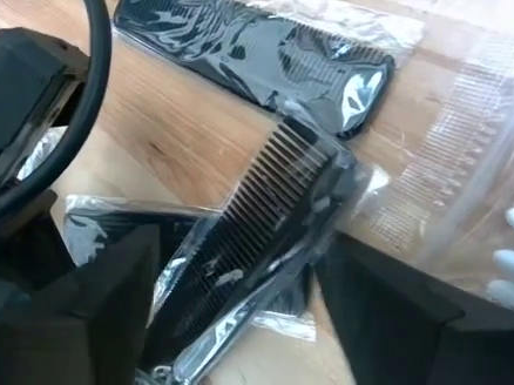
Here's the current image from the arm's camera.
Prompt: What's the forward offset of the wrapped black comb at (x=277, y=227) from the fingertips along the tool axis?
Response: 0.6 centimetres

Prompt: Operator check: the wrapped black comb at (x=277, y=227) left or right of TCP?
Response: Right

